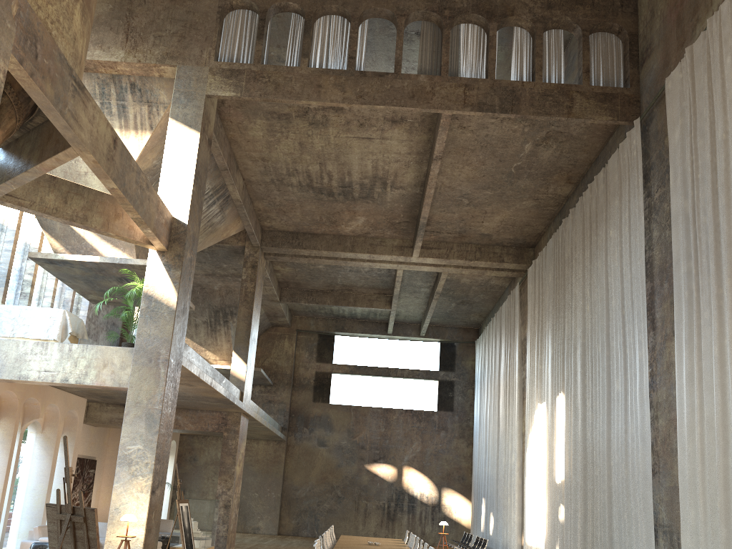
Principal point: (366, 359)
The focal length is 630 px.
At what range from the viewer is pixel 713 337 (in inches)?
320

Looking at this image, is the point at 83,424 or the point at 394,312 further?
the point at 394,312

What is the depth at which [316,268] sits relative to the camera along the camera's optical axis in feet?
71.2

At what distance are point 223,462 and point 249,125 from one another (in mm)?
8864

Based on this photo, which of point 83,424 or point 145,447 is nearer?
point 145,447

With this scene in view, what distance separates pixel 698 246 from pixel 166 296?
8.26 metres

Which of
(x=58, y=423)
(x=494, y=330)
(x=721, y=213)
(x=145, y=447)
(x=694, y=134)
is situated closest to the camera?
(x=721, y=213)

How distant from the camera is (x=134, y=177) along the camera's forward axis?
9205 millimetres

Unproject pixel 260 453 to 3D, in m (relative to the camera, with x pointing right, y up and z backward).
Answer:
(-4.44, -3.96, -26.45)

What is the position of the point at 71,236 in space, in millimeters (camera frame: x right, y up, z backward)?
(-6296, 2615, -13414)

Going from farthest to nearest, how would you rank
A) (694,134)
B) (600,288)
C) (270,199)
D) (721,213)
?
(270,199) → (600,288) → (694,134) → (721,213)

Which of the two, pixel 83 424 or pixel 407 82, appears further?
pixel 83 424

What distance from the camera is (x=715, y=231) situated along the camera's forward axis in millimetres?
8318

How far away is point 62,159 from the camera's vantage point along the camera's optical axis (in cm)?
798

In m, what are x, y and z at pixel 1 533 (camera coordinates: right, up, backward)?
(-8.18, -3.91, -14.08)

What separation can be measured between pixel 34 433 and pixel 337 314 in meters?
35.4

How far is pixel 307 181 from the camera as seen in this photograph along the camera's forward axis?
15.7 meters

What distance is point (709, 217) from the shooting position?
844cm

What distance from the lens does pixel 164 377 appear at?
10409mm

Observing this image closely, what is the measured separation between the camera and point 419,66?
39.7ft

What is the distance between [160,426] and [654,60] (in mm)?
10595

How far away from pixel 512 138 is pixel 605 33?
252cm

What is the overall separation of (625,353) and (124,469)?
873 centimetres
